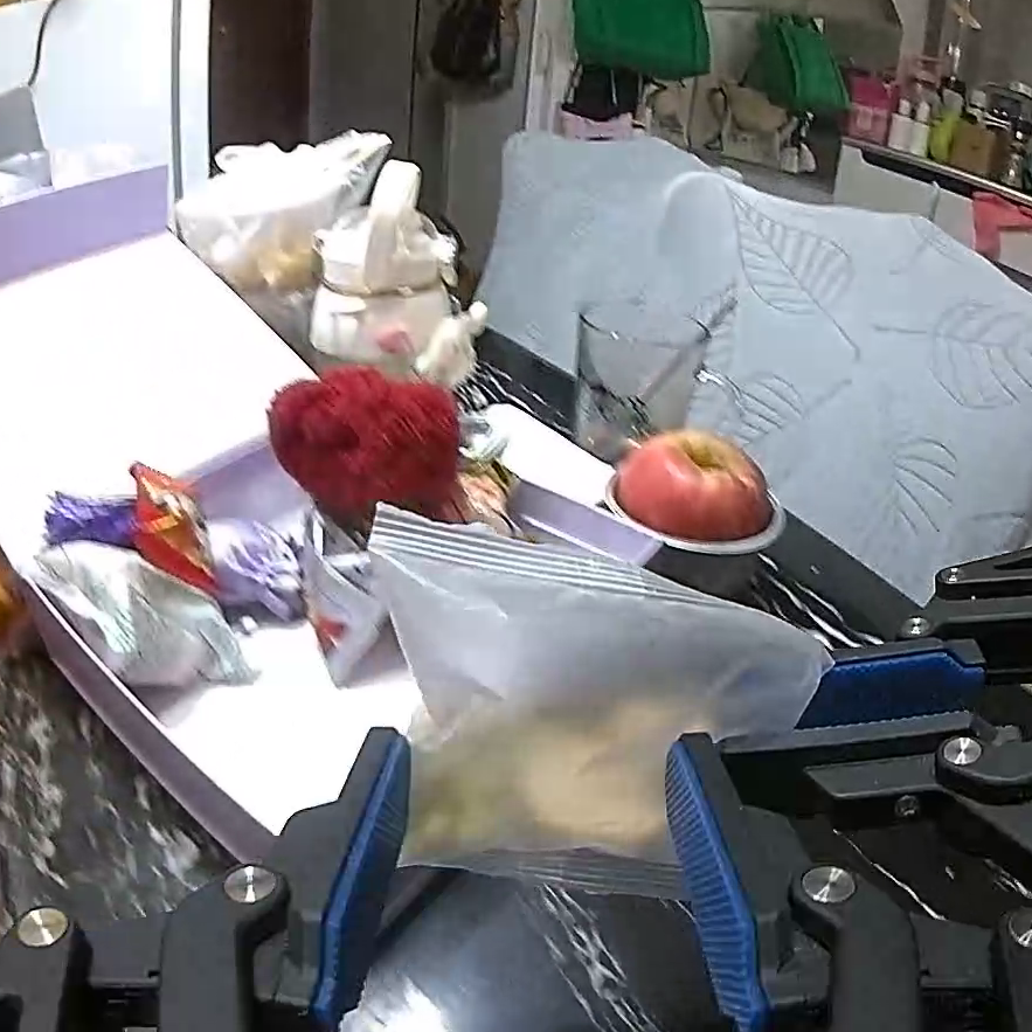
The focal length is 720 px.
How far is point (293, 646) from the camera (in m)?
0.334
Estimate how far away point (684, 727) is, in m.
0.134
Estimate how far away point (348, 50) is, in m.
2.814
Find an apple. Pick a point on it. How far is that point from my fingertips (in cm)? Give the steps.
Where the fingertips would meet: pixel (528, 747), depth ≈ 13.1 cm
Apple: pixel (686, 484), depth ≈ 34.2 cm
Ahead = object depth - fingertip depth = 34.2 - 13.1 = 21.1 cm
Right of the fingertips ≈ 7.6 cm
Down from the fingertips ≈ -7.2 cm
Distance = √(ahead² + right² + down²) = √(21.1² + 7.6² + (-7.2)²) = 23.6 cm
